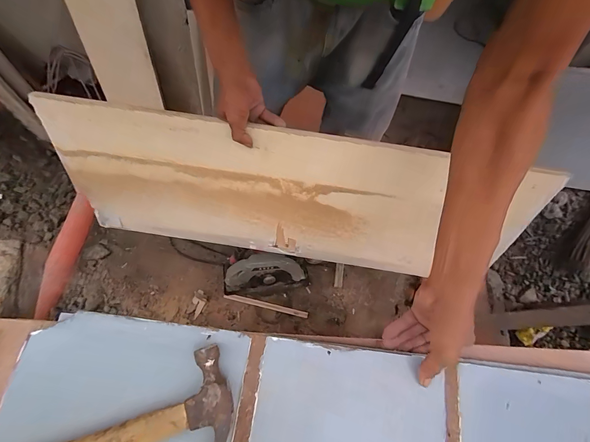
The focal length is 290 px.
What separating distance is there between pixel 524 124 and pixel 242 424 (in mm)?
437

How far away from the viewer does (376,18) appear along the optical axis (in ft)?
1.440

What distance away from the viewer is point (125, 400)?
0.328 meters

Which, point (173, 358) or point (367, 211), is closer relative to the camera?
point (173, 358)

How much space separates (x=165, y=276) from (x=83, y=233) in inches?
12.48

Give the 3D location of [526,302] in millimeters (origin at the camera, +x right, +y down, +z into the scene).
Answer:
(863, 304, 1093)

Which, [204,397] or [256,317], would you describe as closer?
[204,397]

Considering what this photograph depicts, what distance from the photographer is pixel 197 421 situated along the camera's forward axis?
0.315 meters

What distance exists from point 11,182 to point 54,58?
0.483 meters

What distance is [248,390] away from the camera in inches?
13.69

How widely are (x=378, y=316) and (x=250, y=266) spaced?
0.478 metres

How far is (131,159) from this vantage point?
1.813ft

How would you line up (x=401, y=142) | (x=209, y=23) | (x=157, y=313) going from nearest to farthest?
(x=209, y=23) < (x=157, y=313) < (x=401, y=142)

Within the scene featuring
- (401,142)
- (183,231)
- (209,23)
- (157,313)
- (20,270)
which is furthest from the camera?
(401,142)

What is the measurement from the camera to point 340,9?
434 mm

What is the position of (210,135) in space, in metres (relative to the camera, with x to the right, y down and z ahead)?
(-0.142, -0.145, 0.492)

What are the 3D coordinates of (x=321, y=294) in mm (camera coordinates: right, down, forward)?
(95, 266, 1055)

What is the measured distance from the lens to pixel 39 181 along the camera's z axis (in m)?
1.070

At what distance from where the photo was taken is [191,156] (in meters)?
0.533

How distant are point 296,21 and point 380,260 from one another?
48.6 centimetres

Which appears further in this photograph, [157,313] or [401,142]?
[401,142]

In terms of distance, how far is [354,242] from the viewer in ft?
2.023

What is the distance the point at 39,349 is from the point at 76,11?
0.892 meters
